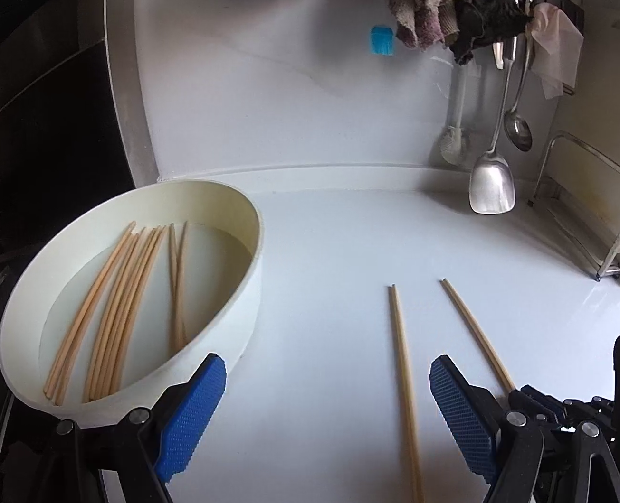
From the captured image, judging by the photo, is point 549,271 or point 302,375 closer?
point 302,375

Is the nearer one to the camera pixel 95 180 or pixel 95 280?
pixel 95 280

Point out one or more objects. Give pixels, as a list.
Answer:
- white bowl [252,293]

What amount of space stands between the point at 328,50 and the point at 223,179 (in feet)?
0.813

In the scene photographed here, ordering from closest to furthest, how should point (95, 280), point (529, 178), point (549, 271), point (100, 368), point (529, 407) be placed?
point (529, 407)
point (100, 368)
point (95, 280)
point (549, 271)
point (529, 178)

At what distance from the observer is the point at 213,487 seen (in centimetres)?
13.7

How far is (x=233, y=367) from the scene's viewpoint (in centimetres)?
21.4

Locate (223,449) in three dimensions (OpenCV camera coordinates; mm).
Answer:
(-62, 134, 160)

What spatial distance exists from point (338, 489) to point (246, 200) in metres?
0.246

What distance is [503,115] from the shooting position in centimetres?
32.1

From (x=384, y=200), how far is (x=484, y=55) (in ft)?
0.979

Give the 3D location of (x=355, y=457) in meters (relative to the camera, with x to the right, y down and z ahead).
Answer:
(0.028, 0.134, 0.155)

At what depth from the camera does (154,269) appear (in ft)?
0.906

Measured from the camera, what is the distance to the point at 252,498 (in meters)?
0.133

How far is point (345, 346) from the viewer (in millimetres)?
228

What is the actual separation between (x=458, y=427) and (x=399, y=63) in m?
0.430

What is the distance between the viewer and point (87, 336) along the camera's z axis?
20.5 centimetres

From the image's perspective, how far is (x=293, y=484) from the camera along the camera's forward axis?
142 mm
